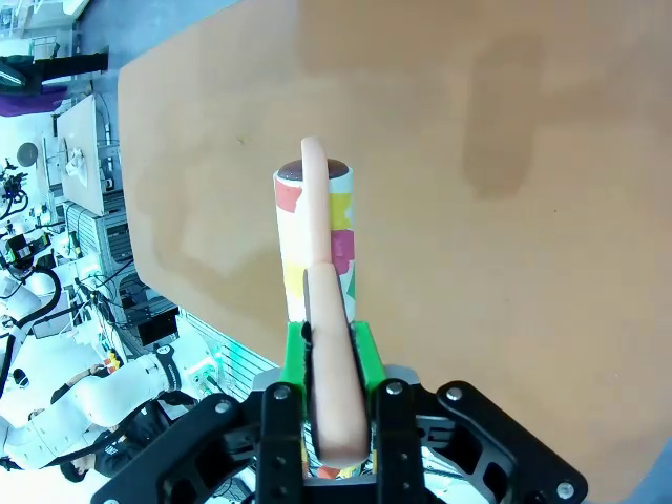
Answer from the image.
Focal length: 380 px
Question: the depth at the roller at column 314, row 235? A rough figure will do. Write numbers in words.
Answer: one hundred seventy-seven millimetres

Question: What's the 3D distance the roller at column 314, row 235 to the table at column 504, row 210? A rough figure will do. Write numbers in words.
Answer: two hundred twenty-one millimetres

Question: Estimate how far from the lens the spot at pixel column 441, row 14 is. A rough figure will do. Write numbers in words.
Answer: three hundred four millimetres

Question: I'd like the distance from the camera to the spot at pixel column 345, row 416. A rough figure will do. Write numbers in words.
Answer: one hundred fifteen millimetres

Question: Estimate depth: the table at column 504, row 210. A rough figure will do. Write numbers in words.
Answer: three hundred twenty-three millimetres

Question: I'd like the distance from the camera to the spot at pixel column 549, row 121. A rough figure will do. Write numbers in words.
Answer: two hundred seventy-three millimetres

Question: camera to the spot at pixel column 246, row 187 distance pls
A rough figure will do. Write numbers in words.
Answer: five hundred fifty-eight millimetres

